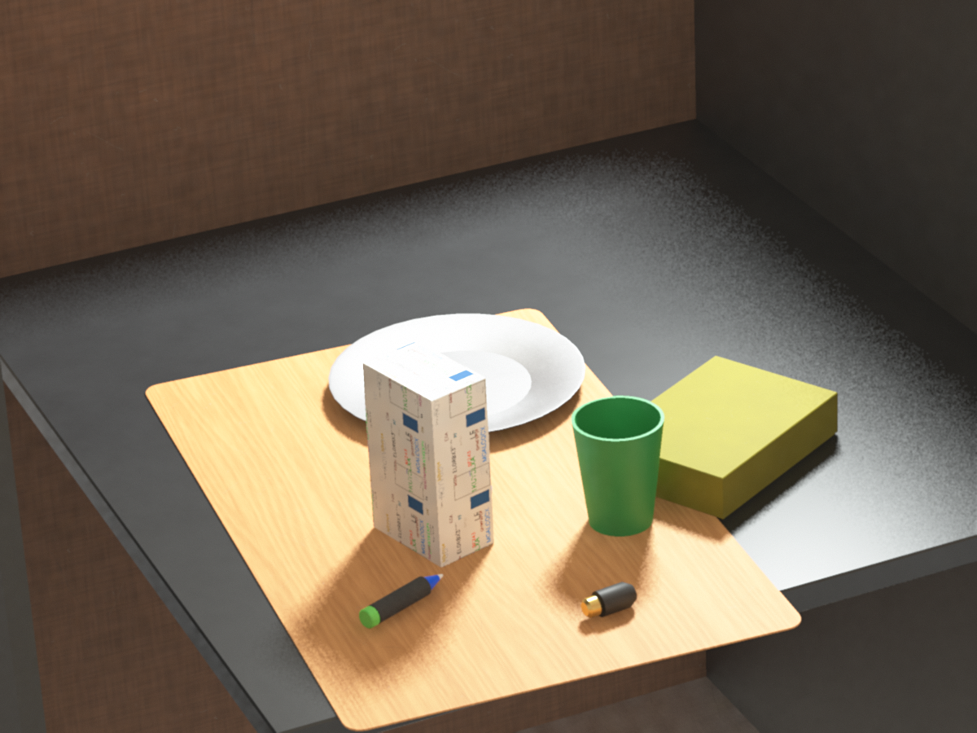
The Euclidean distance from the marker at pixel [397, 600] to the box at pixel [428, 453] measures 13 centimetres.
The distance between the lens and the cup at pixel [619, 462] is 310 centimetres.
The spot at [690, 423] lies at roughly 323 centimetres from the camera.
